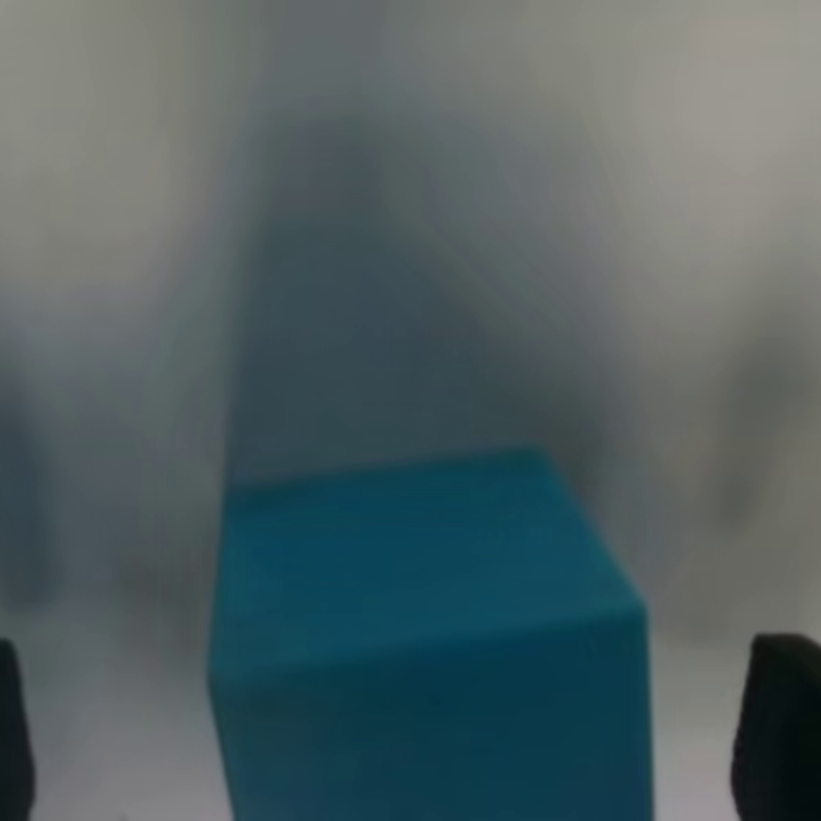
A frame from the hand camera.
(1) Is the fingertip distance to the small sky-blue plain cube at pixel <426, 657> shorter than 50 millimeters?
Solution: Yes.
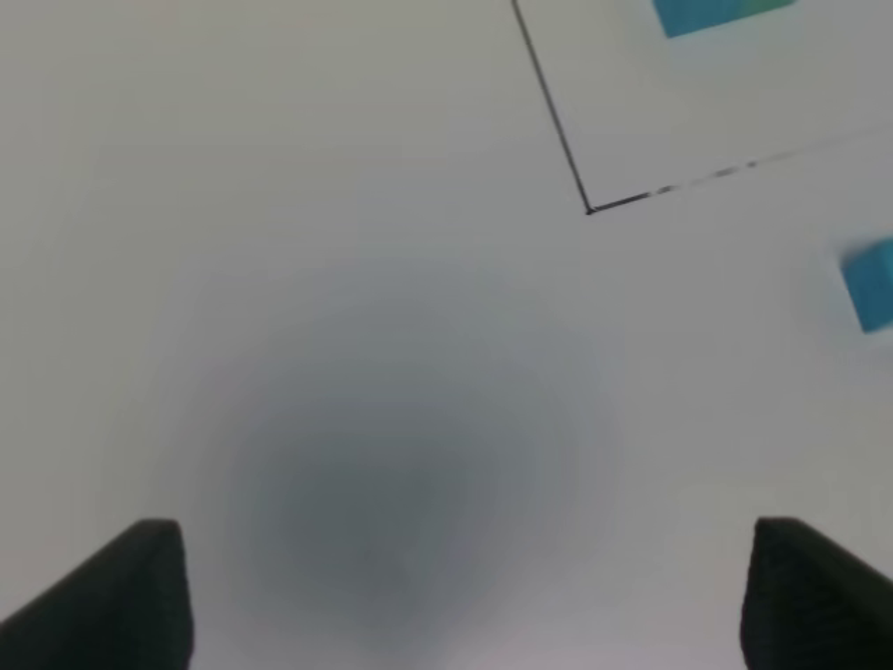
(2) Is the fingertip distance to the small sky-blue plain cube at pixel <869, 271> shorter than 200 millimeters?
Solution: No.
